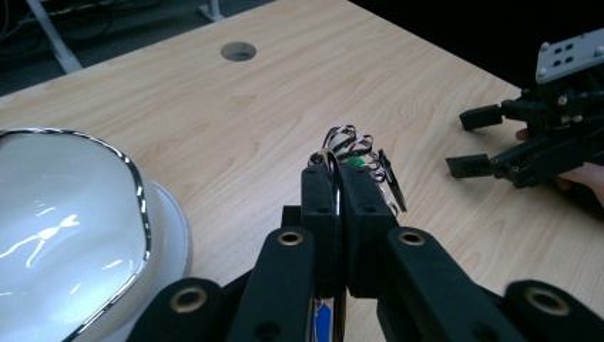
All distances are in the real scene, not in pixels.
the point at (x=308, y=271) to the point at (x=264, y=116) straight line: 12.2 in
nearer of the point at (x=146, y=111) and the point at (x=195, y=191): the point at (x=195, y=191)
the point at (x=264, y=116) vs the point at (x=308, y=271) nearer: the point at (x=308, y=271)
camera-to-point at (x=569, y=137) distance: 9.9 in
the point at (x=99, y=69) range from camera: 15.1 in
the point at (x=410, y=163) depth estimate: 13.0 in
the point at (x=410, y=163) / the point at (x=146, y=111) distance: 11.7 in
real distance the point at (x=99, y=69) to the point at (x=195, y=191): 9.2 in
